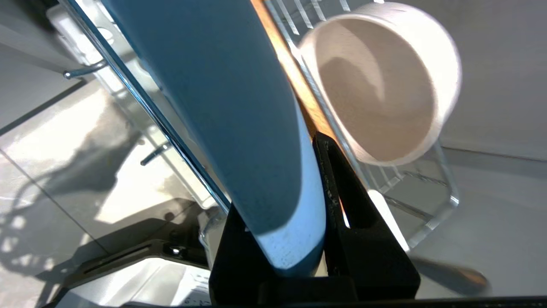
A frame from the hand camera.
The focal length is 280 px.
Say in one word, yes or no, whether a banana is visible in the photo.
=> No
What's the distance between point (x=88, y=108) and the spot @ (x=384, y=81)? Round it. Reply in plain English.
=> About 70 centimeters apart.
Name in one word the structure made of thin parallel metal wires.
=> Rack
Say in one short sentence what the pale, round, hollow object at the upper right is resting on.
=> It is resting on a wire rack.
